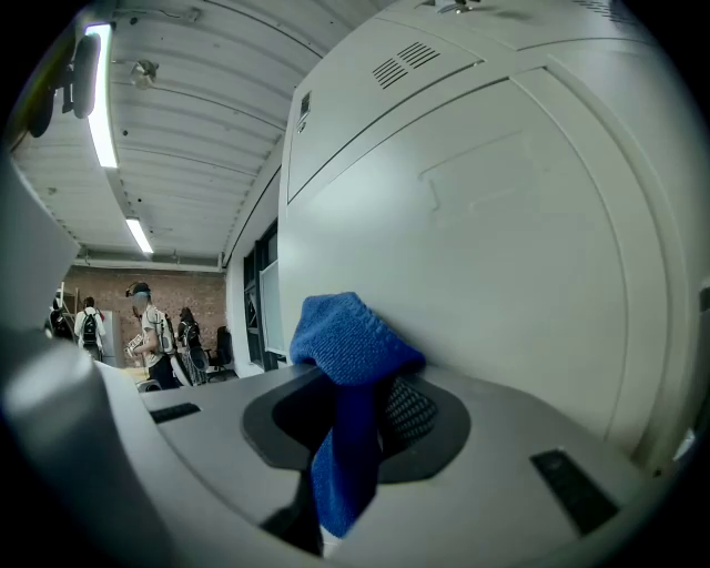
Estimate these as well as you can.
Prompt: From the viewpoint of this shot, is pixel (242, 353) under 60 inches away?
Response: nope

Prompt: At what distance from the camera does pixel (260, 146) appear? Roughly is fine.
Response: approx. 132 centimeters

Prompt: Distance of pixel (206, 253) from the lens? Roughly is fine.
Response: approx. 322 centimeters

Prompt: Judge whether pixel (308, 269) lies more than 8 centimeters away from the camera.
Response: yep

